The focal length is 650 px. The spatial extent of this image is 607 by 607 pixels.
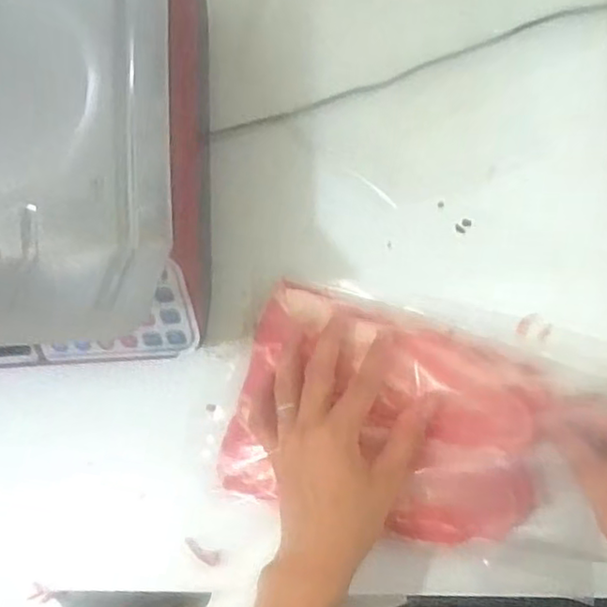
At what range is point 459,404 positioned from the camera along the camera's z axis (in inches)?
18.28

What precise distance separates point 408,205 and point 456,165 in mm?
50

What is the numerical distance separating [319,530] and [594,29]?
43.7 centimetres

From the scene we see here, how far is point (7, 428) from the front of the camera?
572 millimetres

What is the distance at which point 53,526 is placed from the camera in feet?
1.805

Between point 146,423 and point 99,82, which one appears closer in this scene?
point 99,82

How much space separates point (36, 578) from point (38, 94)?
0.378m

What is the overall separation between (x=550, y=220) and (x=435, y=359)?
14.4 centimetres

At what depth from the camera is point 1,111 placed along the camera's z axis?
1.613ft

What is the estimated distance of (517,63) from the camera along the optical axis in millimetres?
534

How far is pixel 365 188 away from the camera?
21.37 inches

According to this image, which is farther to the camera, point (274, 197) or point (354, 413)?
point (274, 197)

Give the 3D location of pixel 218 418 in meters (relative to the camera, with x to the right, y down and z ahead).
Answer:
(-0.069, 0.094, 0.528)

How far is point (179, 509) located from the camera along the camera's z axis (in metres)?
0.524

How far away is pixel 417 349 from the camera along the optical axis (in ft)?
1.567

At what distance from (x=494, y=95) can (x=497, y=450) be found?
28.4cm

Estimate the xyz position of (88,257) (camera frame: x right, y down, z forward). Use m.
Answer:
(-0.145, -0.030, 0.456)

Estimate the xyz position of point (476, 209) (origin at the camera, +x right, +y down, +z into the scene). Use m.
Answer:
(0.138, -0.074, 0.520)

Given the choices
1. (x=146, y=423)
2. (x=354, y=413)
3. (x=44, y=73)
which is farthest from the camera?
(x=146, y=423)

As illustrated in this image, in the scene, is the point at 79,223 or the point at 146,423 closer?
the point at 79,223

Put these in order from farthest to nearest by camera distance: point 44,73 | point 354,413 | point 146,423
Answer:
point 146,423
point 44,73
point 354,413

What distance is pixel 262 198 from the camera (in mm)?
546

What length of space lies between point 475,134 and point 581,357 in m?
0.197
